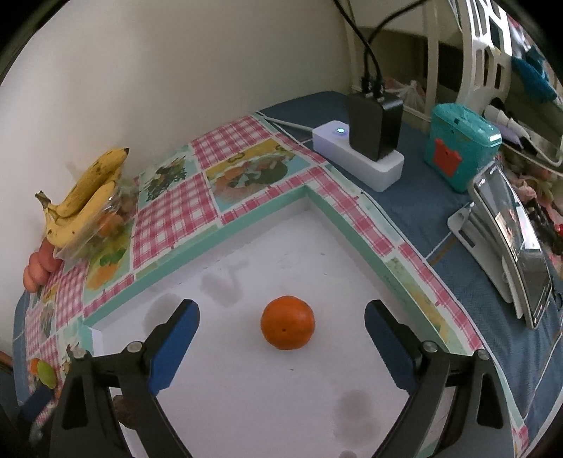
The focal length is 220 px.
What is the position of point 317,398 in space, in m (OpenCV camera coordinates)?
(0.025, 0.108, 0.119)

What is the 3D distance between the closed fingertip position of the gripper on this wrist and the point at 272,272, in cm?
5.0

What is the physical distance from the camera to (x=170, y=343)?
74 mm

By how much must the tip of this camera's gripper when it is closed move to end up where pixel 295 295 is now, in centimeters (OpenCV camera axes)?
(1.0, 0.5, 3.4)

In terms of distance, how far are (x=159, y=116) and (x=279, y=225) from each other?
0.323 meters

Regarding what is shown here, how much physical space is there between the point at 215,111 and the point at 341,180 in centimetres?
29.4

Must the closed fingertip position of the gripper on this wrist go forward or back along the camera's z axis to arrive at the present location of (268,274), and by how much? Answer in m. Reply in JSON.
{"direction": "forward", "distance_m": 0.048}

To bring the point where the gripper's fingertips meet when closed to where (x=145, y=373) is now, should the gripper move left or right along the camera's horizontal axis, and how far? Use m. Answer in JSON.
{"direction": "left", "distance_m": 0.048}

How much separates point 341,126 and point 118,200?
1.040 ft

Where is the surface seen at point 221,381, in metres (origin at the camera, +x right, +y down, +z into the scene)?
(-0.045, 0.106, 0.136)

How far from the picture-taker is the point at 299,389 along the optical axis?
125 mm

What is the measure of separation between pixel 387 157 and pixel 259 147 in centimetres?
18.1

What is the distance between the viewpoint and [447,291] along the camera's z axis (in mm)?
138

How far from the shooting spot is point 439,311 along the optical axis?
132mm

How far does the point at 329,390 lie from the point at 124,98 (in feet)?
1.592

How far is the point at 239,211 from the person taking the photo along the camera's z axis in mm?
216

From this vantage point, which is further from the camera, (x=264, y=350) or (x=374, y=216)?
(x=374, y=216)

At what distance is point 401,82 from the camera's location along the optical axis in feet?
1.005

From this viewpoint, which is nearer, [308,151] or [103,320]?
[103,320]

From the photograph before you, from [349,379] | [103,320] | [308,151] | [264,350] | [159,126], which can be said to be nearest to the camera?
[349,379]

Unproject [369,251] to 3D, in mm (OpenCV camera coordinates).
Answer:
(62, 6, 143)

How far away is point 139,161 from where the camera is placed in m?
0.336

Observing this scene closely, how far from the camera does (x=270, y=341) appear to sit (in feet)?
0.423

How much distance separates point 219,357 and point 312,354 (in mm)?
72

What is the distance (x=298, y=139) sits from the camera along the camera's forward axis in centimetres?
28.5

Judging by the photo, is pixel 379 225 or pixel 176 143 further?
pixel 176 143

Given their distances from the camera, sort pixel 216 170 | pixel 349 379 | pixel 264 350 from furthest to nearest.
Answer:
pixel 216 170 → pixel 264 350 → pixel 349 379
